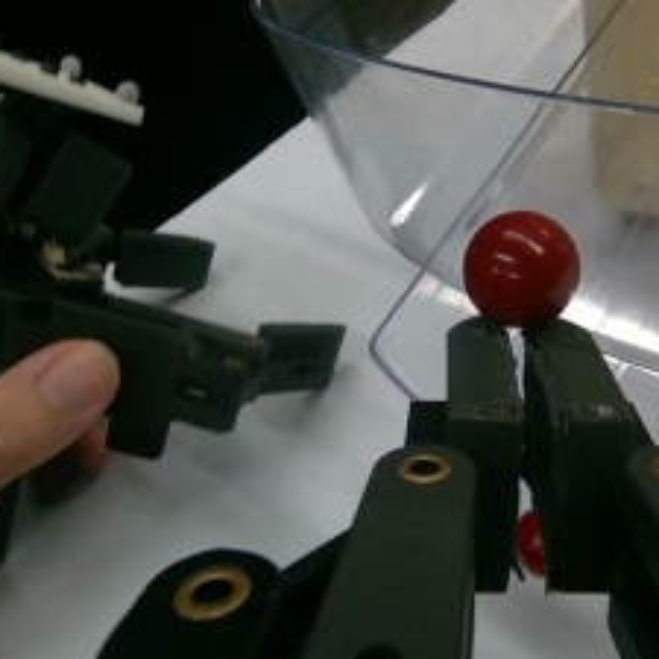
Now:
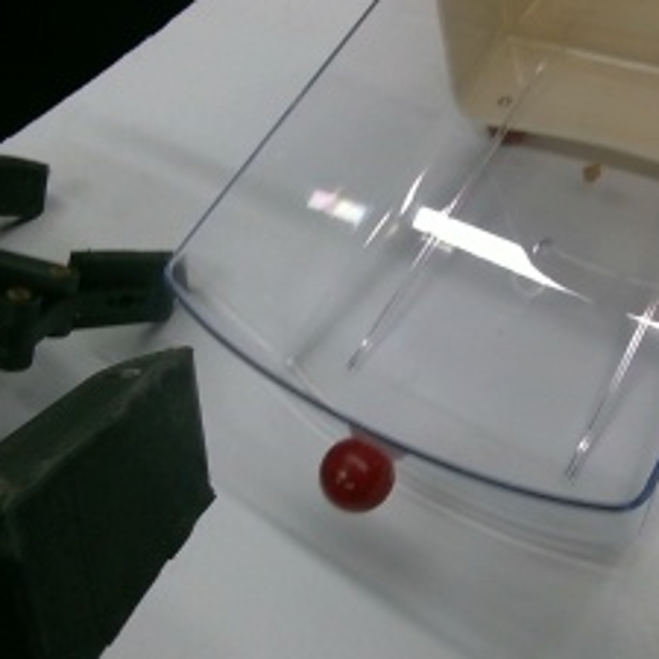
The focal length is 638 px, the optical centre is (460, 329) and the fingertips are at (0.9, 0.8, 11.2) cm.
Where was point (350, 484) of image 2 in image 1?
[541, 550]
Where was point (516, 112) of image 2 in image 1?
[655, 200]
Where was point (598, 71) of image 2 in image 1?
out of view
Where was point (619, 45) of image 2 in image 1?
out of view
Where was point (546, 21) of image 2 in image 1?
out of view
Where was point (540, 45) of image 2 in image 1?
out of view
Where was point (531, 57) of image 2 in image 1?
out of view
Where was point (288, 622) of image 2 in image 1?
out of view
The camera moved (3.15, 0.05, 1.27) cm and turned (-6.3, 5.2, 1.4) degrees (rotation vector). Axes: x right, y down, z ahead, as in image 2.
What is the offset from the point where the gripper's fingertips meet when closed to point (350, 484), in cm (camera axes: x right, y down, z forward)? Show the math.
In image 1: (541, 550)
Lens distortion: small
With the camera's turn undone = (541, 550) rotated by (6.3, -5.2, -1.4) degrees = (485, 471)
Disparity in x = 485 − 350 = 135 px
Pixels from centre = 485 − 460 = 25 px
Depth = (focal length × move right − pixels from centre × move ahead) ÷ disparity = (638 × 3.15 − 25 × 1.27) ÷ 135 = (2009.7 − 31.75) ÷ 135 = 1977.95 ÷ 135 = 14.7 cm
Right of the camera = (x − centre x) × depth ÷ focal length = (350 − 460) × 14.7 ÷ 638 = -2.5 cm
Down from the camera = (y − centre y) × depth ÷ focal length = (484 − 329) × 14.7 ÷ 638 = 3.6 cm
Offset = (right, down, depth) − fingertips = (-2.5, 3.6, 14.7) − (0.9, 0.8, 11.2) = (-3.4, 2.8, 3.5) cm
Between the fingers? no
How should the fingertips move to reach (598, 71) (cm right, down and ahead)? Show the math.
In image 1: out of view, so can't triangulate
Estimated depth ≈ 26.0 cm
Right of the camera = (x − centre x) × depth ÷ focal length = (598 − 460) × 26.0 ÷ 638 = 5.6 cm
Down from the camera = (y − centre y) × depth ÷ focal length = (71 − 329) × 26.0 ÷ 638 = -10.5 cm
Offset = (right, down, depth) − fingertips = (5.6, -10.5, 26.0) − (0.9, 0.8, 11.2) = (4.7, -11.3, 14.8) cm
Between the fingers? no
